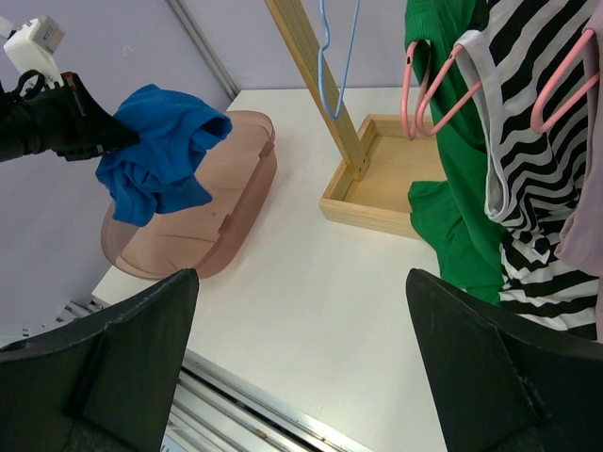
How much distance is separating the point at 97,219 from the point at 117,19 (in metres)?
0.461

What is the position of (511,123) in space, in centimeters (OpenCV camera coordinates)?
(17.6, -9.1, 31.3)

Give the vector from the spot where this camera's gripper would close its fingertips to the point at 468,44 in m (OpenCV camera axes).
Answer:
(0.109, -0.141, 0.091)

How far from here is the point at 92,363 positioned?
7.7cm

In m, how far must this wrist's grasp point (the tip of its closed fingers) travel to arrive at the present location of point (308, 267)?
0.518

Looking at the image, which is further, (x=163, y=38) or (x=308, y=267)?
(x=163, y=38)

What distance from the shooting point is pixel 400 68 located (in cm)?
80.8

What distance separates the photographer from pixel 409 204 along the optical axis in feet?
2.144

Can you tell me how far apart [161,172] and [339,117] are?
0.970 ft

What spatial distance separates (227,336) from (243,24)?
2.412 feet

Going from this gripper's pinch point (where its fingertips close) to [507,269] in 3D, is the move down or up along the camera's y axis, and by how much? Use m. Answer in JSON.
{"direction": "down", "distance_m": 0.031}

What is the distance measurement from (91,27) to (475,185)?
844 millimetres

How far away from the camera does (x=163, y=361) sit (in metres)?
0.114

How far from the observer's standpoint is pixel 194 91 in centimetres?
103.3

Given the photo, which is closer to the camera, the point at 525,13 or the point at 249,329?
the point at 525,13

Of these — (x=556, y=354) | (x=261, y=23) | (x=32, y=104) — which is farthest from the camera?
(x=261, y=23)

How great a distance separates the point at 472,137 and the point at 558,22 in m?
0.103

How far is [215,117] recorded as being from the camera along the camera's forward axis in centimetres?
54.0

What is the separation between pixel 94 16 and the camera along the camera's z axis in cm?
78.2

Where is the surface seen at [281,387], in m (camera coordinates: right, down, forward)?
(-0.037, 0.241, 0.562)

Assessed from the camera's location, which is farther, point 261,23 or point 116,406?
point 261,23

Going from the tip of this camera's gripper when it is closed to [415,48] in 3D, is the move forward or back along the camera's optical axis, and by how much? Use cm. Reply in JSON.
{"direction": "forward", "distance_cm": 9.5}

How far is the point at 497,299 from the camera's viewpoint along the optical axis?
503 mm

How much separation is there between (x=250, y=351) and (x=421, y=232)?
0.341 m

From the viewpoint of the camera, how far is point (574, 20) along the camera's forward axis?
28.1cm

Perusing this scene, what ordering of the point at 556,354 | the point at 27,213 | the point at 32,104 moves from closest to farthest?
the point at 556,354, the point at 32,104, the point at 27,213

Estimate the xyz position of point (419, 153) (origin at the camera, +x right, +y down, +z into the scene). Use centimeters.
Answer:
(22.0, -14.6, 70.9)
